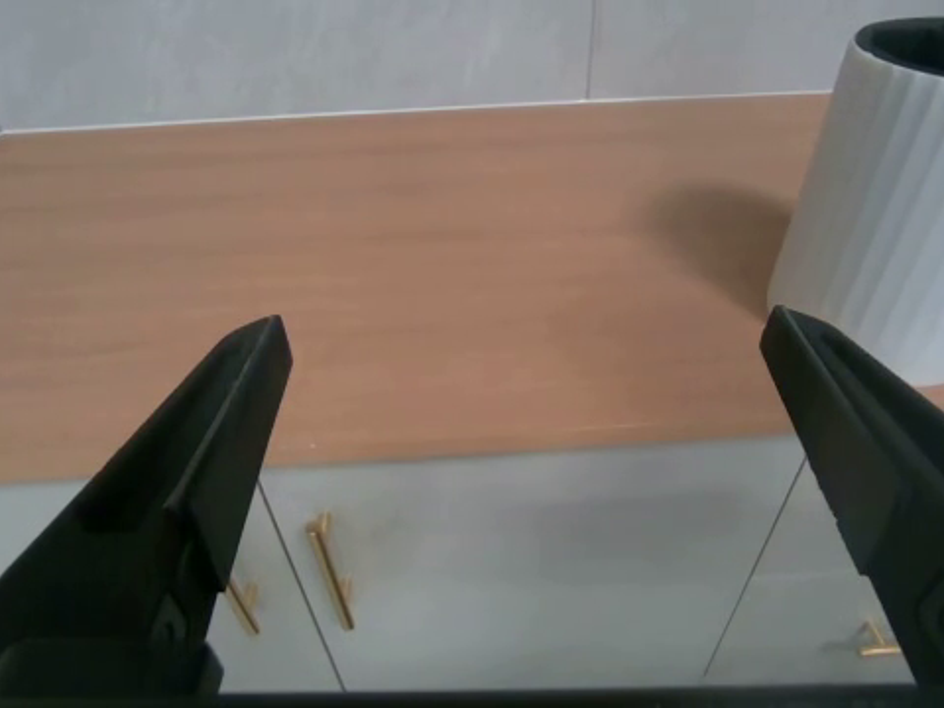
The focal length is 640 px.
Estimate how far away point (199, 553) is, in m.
0.086
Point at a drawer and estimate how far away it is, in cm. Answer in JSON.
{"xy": [547, 569], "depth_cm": 53.2}
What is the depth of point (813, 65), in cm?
84.3
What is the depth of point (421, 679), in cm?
65.1
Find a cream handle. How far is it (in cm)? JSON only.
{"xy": [319, 528], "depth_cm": 44.3}
